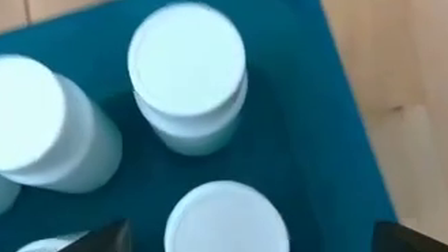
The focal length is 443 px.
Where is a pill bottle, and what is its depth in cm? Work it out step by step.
Location: (187, 49)
Opposite edges: (131, 79), (247, 79)
Apparent size = 247 - 131 = 116 px
True size ≈ 3.5 cm
Distance = focal length × true size / apparent size = 443 × 3.5 / 116 = 13.4 cm
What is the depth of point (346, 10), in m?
0.221
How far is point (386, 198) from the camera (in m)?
0.142
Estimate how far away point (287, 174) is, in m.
0.210
